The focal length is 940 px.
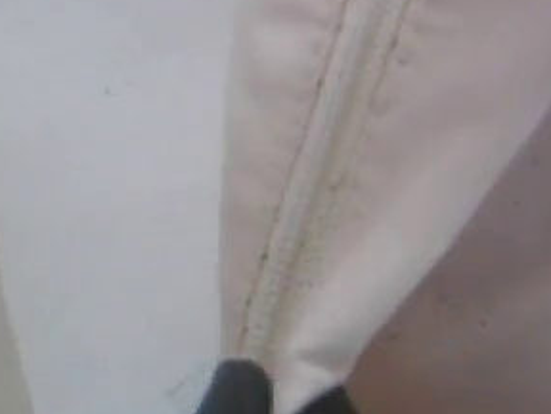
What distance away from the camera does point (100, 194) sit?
0.616 feet

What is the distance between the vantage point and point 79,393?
7.67 inches

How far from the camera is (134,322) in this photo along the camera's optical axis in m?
0.193

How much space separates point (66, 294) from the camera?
191 millimetres

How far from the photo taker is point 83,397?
19.5 cm

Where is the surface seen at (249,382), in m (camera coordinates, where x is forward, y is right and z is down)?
(0.110, -0.003, 0.020)

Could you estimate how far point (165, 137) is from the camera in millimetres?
186

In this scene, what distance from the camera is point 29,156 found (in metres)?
0.186

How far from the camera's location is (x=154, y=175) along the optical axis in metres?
0.187

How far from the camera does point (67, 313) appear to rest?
19.2cm
